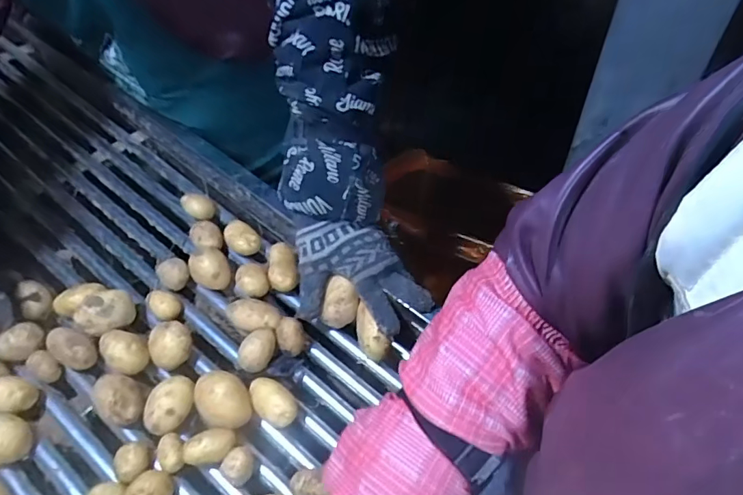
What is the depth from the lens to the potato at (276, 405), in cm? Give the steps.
Edge pixels: (274, 379), (274, 427)
Actual size across the view ≈ 4.9 cm
Size in pixels = 427 − 379 = 48 px
Focal length ≈ 490 px
Depth = focal length × actual size ÷ size in pixels = 490 × 4.9 ÷ 48 = 50.0 cm
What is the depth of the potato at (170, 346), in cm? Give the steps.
Edge pixels: (169, 321), (169, 371)
Actual size across the view ≈ 5.3 cm
Size in pixels = 371 − 321 = 50 px
Depth = focal length × actual size ÷ size in pixels = 490 × 5.3 ÷ 50 = 51.9 cm
